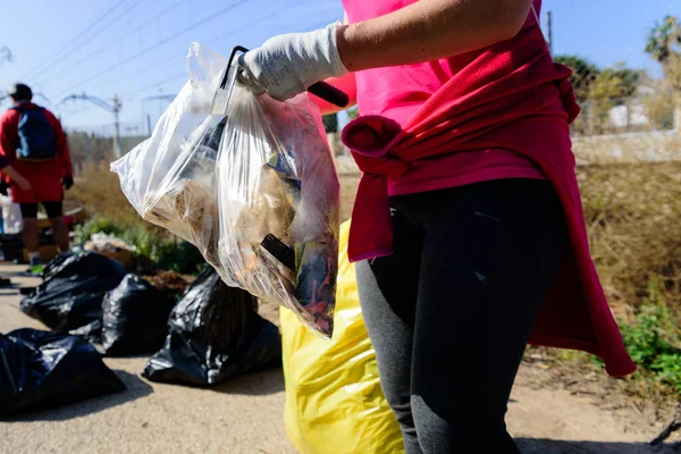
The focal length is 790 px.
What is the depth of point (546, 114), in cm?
171.6
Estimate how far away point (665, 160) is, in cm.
343.2
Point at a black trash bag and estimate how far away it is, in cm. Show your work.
Location: (215, 336)
Edge pixels: (144, 368), (262, 318)
Size in the image = √((262 - 144)² + (368 - 318)²) = 128 px
Real size ≈ 47.6 cm
Distance from the camera = focal length · real size / size in the image = 790 · 47.6 / 128 = 293.8 cm
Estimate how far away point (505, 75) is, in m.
1.678
